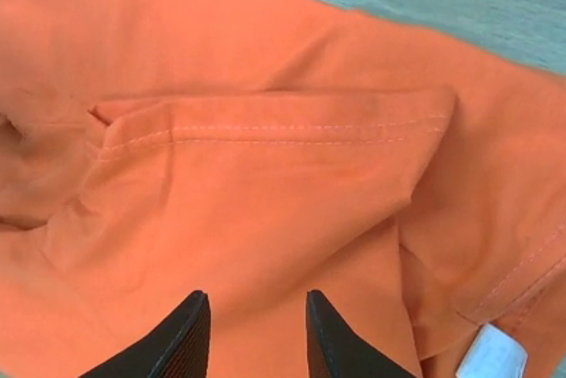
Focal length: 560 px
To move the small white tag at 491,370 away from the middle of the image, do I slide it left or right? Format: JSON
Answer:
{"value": "right"}
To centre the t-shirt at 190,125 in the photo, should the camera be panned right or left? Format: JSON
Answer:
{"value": "left"}
